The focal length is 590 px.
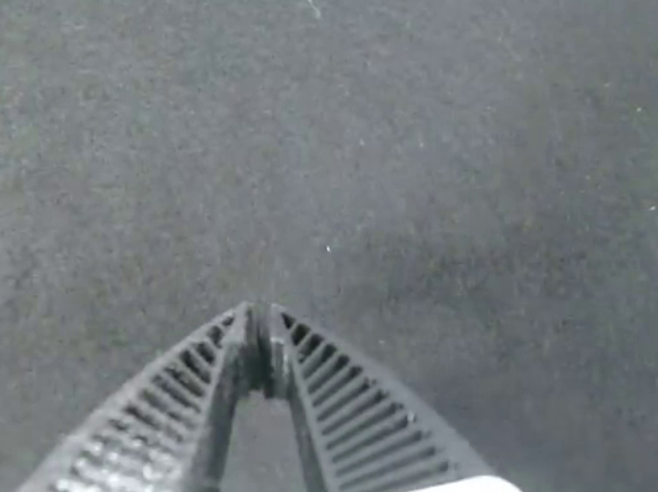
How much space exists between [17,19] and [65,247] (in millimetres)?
83

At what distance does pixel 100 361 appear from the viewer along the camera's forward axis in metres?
0.168

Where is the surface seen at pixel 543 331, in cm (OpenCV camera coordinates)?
(5.8, 2.3, 16.6)

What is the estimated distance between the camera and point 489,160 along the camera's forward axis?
0.178 m

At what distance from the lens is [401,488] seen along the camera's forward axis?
0.086m

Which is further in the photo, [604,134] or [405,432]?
[604,134]

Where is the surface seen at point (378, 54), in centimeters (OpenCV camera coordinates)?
(1.6, -6.0, 18.8)

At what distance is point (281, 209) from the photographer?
177mm

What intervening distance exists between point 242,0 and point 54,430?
0.472 ft

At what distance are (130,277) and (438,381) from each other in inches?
3.65

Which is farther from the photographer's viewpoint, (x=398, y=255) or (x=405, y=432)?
(x=398, y=255)

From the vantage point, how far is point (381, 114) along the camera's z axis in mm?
183

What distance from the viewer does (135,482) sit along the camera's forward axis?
0.273ft

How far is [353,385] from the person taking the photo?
0.344 ft

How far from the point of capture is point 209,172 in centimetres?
18.1

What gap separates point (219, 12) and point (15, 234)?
0.096 metres

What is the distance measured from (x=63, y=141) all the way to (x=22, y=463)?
0.096 meters

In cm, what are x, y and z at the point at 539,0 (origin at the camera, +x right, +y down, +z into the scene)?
(6.6, -7.7, 19.0)

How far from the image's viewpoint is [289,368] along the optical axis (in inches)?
4.50

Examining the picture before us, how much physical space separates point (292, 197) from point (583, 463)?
0.107 metres

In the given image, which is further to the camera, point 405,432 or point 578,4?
point 578,4
